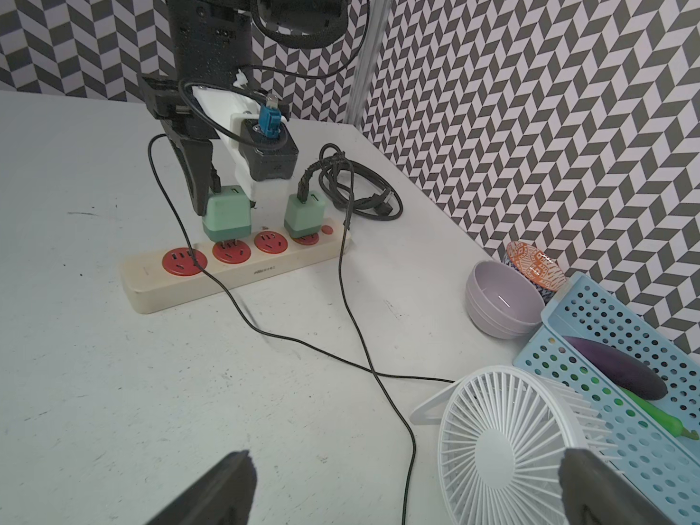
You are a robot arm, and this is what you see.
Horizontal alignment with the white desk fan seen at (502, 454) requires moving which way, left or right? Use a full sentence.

To center on the white desk fan seen at (502, 454), the arm must translate right.

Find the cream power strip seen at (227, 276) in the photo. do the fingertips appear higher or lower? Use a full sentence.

In the photo, the fingertips appear lower than the cream power strip seen at (227, 276).

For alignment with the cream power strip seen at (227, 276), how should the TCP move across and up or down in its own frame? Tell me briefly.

Move 17.1 centimetres to the left and 6.6 centimetres down.

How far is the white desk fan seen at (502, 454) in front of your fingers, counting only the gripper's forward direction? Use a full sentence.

The approach-axis offset between the TCP and the white desk fan seen at (502, 454) is 8.6 centimetres.

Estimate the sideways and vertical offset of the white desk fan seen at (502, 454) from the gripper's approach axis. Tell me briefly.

Go 8.0 centimetres to the right and 11.7 centimetres down.

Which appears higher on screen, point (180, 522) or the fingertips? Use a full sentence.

In the picture, the fingertips appear higher than point (180, 522).

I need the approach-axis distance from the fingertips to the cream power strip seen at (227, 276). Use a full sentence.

Measured along the approach axis, the fingertips are short of the cream power strip seen at (227, 276) by 24.0 centimetres.

